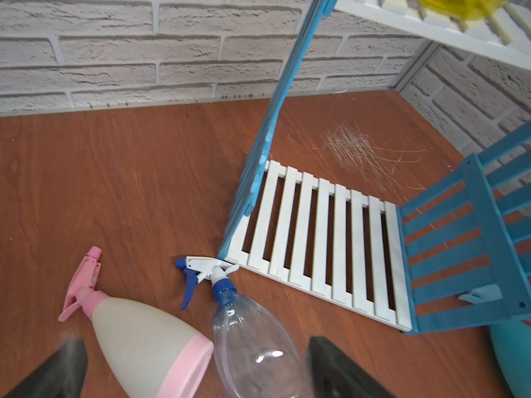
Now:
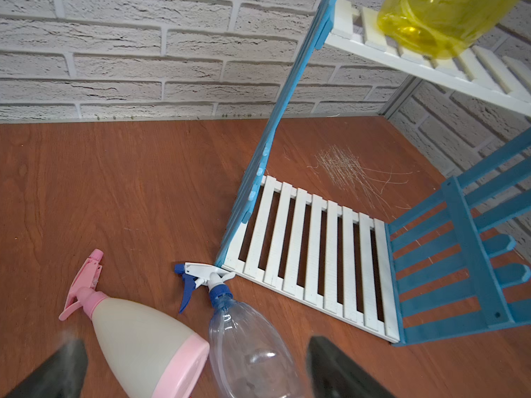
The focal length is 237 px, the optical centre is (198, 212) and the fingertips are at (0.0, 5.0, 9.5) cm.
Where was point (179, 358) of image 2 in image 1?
[183, 359]
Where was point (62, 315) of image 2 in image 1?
[61, 317]
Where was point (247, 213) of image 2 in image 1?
[249, 207]
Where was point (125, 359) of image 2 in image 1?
[126, 360]
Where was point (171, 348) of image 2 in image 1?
[174, 348]
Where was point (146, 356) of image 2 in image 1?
[148, 359]
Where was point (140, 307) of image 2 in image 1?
[141, 306]
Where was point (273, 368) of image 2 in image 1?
[279, 367]
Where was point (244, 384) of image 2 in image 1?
[250, 384]
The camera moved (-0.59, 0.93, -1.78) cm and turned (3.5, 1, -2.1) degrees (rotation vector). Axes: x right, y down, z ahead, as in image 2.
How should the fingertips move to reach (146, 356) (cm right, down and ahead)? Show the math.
In image 1: (148, 359)
Lens distortion: small
With the camera's turn undone = (148, 359) rotated by (-3.5, -1, 2.1) degrees = (136, 378)
Disparity in y = 378 − 356 = 22 px
Pixels from centre = 378 − 212 = 166 px
Depth = (focal length × move down − pixels from centre × move ahead) / disparity = (237 × 0.93 − 166 × (-1.78)) / 22 = (220.41 − (-295.48)) / 22 = 515.89 / 22 = 23.4 cm
Right of the camera ≈ -5.1 cm
Down from the camera ≈ 13.3 cm
From the fingertips = (right, down, depth) − fingertips = (-5.1, 13.3, 23.4) − (0.0, 5.0, 9.5) = (-5.1, 8.3, 13.9) cm
Between the fingers? no
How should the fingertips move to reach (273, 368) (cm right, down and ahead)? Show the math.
In image 1: (279, 367)
Lens distortion: small
With the camera's turn undone = (279, 367) rotated by (-3.5, -1, 2.1) degrees = (272, 391)
Disparity in y = 391 − 368 = 23 px
Pixels from centre = 391 − 212 = 179 px
Depth = (focal length × move down − pixels from centre × move ahead) / disparity = (237 × 0.93 − 179 × (-1.78)) / 23 = (220.41 − (-318.62)) / 23 = 539.03 / 23 = 23.4 cm
Right of the camera ≈ 7.4 cm
Down from the camera ≈ 14.5 cm
From the fingertips = (right, down, depth) − fingertips = (7.4, 14.5, 23.4) − (0.0, 5.0, 9.5) = (7.4, 9.5, 13.9) cm
Between the fingers? no
